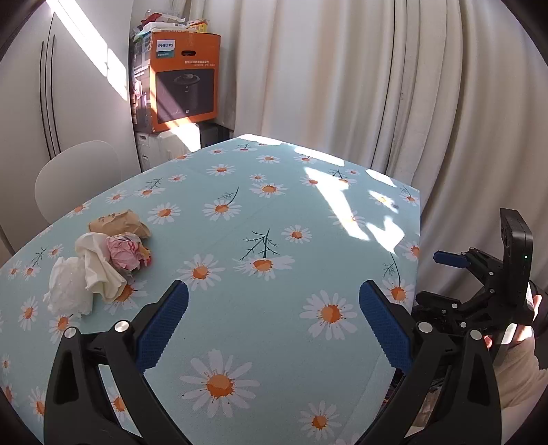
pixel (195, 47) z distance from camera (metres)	0.748
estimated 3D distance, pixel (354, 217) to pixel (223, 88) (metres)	1.161
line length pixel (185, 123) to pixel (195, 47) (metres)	0.436
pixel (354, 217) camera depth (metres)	0.350
